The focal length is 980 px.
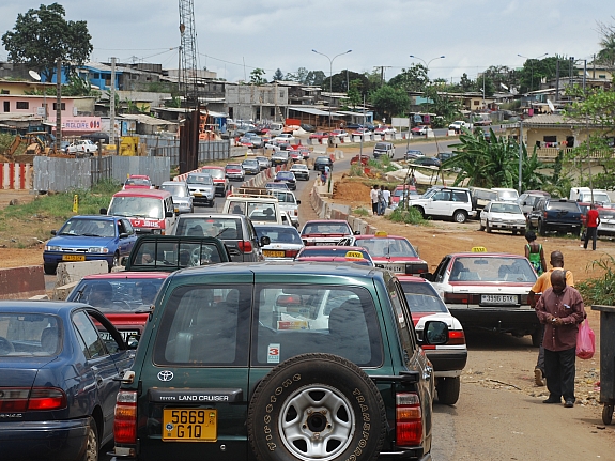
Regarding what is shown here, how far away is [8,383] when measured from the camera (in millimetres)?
6962

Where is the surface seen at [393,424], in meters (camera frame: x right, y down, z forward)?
(0.45, 1.02, 5.15)

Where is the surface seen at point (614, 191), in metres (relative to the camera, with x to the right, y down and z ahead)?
(20.14, -2.53, 64.05)

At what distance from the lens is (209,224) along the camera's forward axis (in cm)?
2134

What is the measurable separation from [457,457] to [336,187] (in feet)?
202

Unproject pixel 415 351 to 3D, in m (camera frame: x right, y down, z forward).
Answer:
(0.68, 0.76, 6.20)

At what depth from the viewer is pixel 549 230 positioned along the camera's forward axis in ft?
142

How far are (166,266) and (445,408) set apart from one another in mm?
5952

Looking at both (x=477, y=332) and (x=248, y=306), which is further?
(x=477, y=332)

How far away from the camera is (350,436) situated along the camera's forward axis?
4948mm

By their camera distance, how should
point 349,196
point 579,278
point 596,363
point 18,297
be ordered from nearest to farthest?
point 596,363 < point 18,297 < point 579,278 < point 349,196

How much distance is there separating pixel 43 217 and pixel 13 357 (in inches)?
1318

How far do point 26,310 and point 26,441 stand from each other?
1.30 m

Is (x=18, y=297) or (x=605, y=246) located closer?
(x=18, y=297)

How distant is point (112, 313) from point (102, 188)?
152 feet

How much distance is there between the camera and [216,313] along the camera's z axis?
5.41m

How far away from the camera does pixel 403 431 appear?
16.9ft

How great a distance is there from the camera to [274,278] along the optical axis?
215 inches

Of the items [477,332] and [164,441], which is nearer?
[164,441]

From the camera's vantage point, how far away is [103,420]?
8123 mm

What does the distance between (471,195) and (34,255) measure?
28.6 meters

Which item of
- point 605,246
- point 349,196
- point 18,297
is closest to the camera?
point 18,297

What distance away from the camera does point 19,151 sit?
255ft
